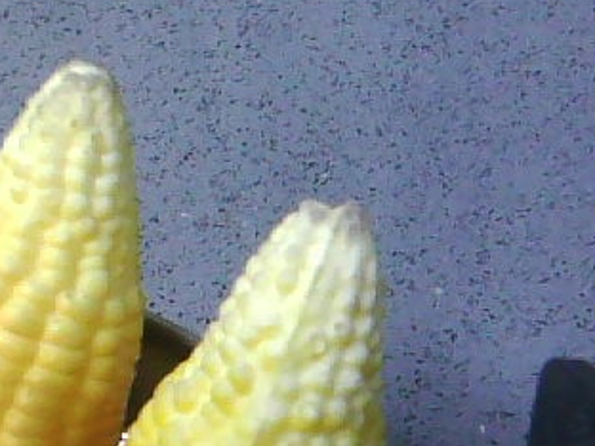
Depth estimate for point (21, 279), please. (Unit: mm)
Roughly 146 millimetres
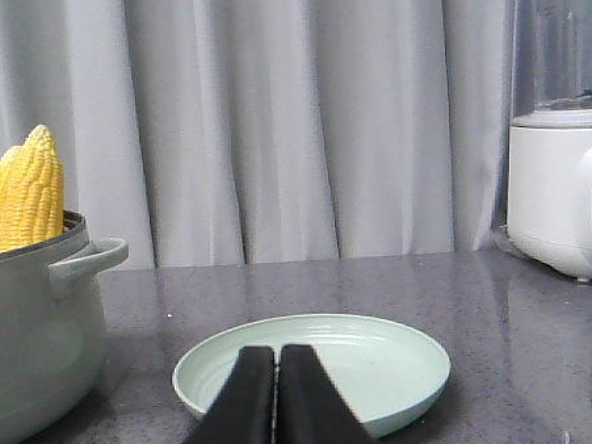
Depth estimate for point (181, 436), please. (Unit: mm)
Roughly 438 millimetres
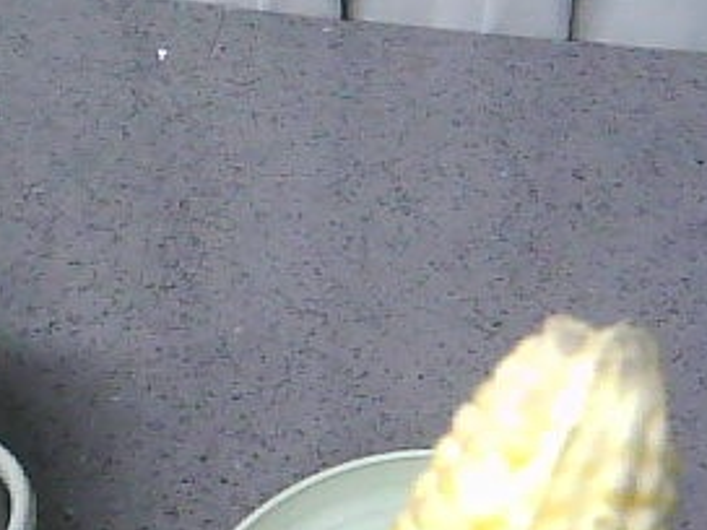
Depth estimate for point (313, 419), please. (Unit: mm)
Roughly 555 millimetres
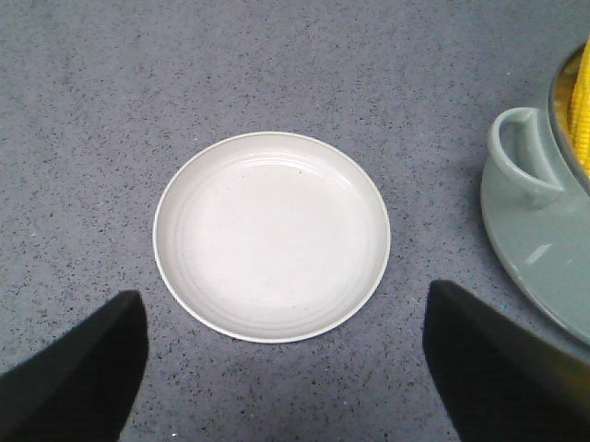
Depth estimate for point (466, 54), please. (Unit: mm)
Roughly 541 millimetres
